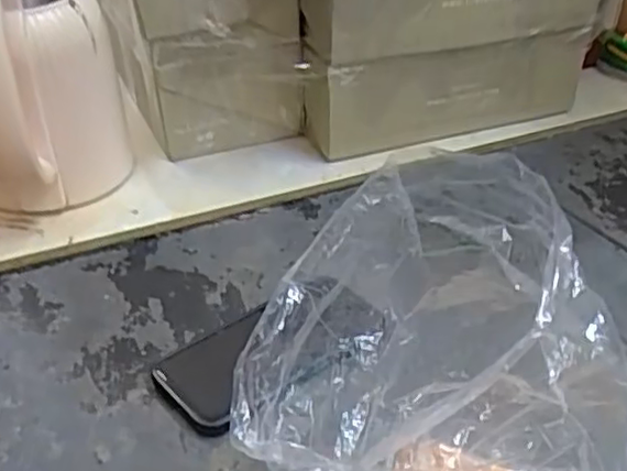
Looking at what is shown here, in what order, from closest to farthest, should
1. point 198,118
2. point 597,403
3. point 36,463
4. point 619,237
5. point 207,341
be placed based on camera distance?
1. point 597,403
2. point 36,463
3. point 207,341
4. point 619,237
5. point 198,118

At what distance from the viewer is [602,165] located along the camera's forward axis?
0.736 metres

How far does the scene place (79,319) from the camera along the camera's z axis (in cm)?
56.6

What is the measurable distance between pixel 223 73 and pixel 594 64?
1.538 feet

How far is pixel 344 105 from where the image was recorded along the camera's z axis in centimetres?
70.6

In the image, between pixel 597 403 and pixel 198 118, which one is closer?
pixel 597 403

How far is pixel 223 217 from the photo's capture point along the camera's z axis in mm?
671

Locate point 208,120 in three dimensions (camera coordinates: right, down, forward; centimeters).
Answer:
(-10.3, -11.2, 73.0)

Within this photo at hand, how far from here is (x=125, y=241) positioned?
63.8 cm

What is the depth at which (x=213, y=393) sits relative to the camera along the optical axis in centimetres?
48.3

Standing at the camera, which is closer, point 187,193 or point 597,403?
point 597,403

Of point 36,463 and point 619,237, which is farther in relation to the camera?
point 619,237

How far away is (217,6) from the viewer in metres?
0.667

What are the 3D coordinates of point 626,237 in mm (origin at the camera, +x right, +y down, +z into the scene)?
(283, 2, 638)

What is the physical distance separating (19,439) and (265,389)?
0.259 meters

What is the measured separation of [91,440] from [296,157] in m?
0.366

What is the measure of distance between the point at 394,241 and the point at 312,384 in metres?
0.076

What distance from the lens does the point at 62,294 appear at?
59.2 centimetres

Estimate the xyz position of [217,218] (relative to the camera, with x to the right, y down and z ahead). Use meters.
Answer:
(-0.088, -0.015, 0.669)

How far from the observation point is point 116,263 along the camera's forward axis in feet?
2.050

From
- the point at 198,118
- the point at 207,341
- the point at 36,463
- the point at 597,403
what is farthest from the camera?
the point at 198,118

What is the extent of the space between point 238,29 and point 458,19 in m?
0.201

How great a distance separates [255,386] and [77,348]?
0.298 m
